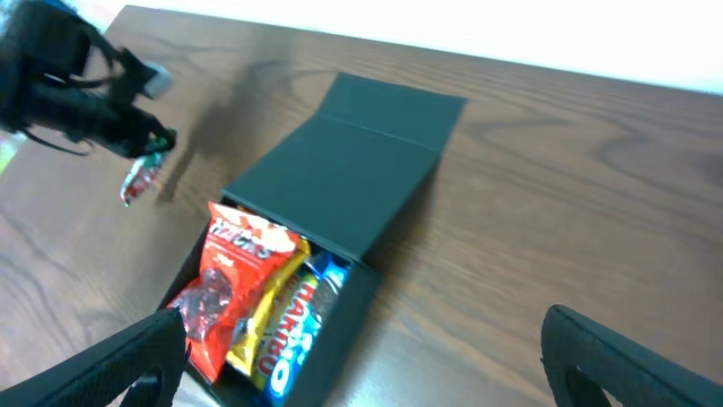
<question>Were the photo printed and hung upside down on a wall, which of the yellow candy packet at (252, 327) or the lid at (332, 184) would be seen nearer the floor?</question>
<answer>the lid</answer>
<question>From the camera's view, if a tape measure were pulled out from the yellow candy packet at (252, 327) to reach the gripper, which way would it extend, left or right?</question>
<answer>right</answer>
